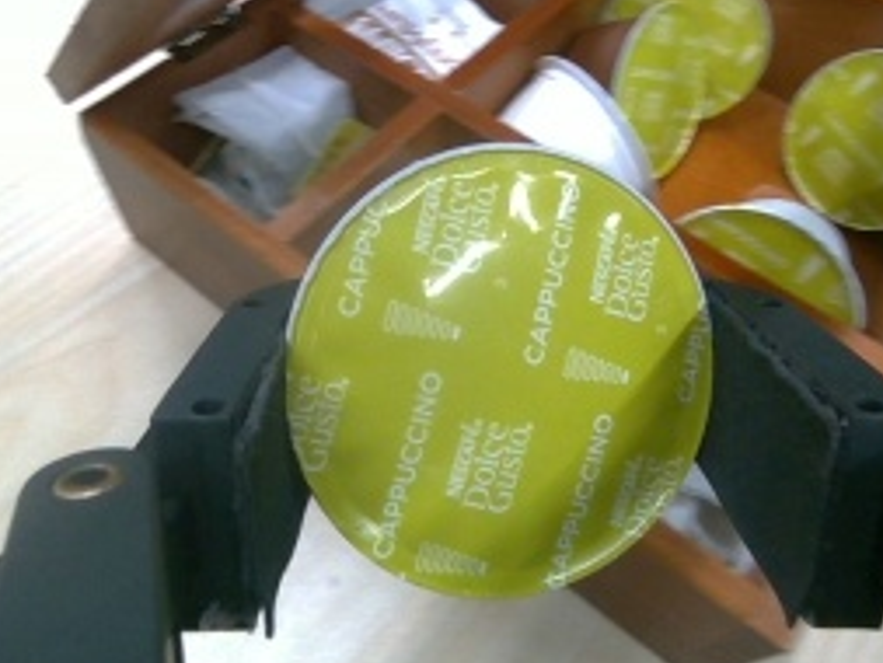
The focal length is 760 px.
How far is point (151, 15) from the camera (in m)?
0.14
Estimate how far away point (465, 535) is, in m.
0.09
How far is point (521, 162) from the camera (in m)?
0.08
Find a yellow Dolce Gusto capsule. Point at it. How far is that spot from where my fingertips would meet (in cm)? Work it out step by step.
Where the fingertips would meet: pixel (497, 340), depth ≈ 11.4 cm
Yellow Dolce Gusto capsule: pixel (500, 326), depth ≈ 8.4 cm
Ahead = object depth - fingertip depth = 8.4 - 11.4 = -3.0 cm
Right of the fingertips ≈ -0.2 cm
Down from the fingertips ≈ -0.3 cm
Straight-line distance = √(ahead² + right² + down²) = √((-3.0)² + (-0.2)² + (-0.3)²) = 3.0 cm
